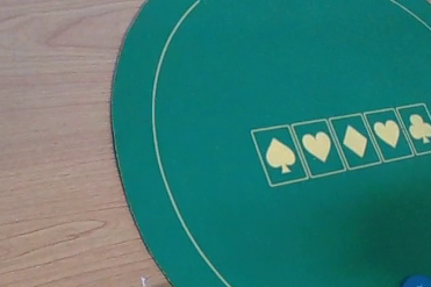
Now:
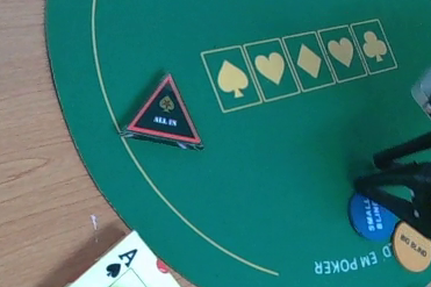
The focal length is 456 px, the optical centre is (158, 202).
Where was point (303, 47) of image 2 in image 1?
[349, 127]
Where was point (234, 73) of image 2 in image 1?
[281, 150]
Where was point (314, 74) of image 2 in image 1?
[360, 154]
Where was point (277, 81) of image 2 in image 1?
[323, 159]
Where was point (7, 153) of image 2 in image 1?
[69, 215]
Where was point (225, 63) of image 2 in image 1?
[274, 140]
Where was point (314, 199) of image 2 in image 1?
[360, 274]
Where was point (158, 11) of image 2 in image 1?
[213, 92]
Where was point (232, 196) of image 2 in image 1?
[277, 267]
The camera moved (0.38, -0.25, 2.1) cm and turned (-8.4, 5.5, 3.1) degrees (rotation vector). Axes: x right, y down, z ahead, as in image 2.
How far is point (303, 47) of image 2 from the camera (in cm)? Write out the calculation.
Match in image 1: (349, 127)
Lens distortion: small
Without the rotation = (349, 127) rotated by (8.4, -5.5, -3.1) degrees = (299, 51)
Parallax in x = 299 − 303 = -4 px, too small to triangulate
Depth ≈ 42.9 cm
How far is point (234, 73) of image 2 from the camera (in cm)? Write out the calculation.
Match in image 1: (281, 150)
Lens distortion: small
Without the rotation = (281, 150) rotated by (8.4, -5.5, -3.1) degrees = (233, 77)
Parallax in y = 77 − 73 = 4 px, too small to triangulate
Depth ≈ 39.5 cm
